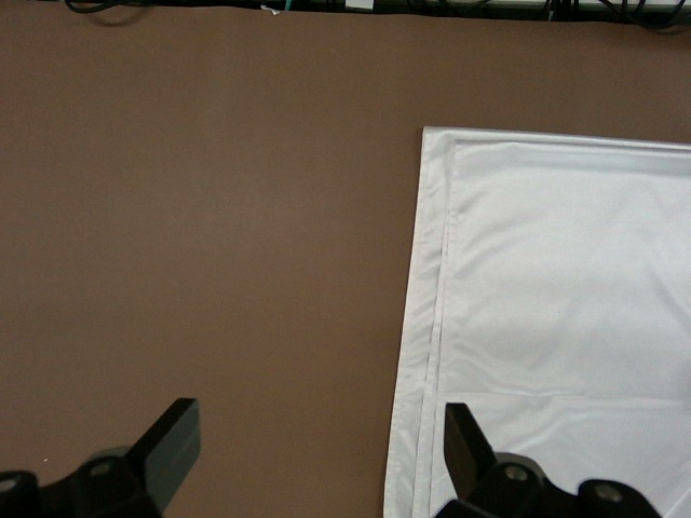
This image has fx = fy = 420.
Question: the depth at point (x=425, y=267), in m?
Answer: 0.591 metres

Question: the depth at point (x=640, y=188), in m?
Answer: 0.571 metres

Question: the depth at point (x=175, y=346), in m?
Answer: 0.617 metres

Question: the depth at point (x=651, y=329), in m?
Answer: 0.580 metres

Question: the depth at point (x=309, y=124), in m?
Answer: 0.592 metres

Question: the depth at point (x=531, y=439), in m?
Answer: 0.595 metres

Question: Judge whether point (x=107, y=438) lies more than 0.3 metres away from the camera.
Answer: yes

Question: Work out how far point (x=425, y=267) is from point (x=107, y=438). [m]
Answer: 0.542 metres

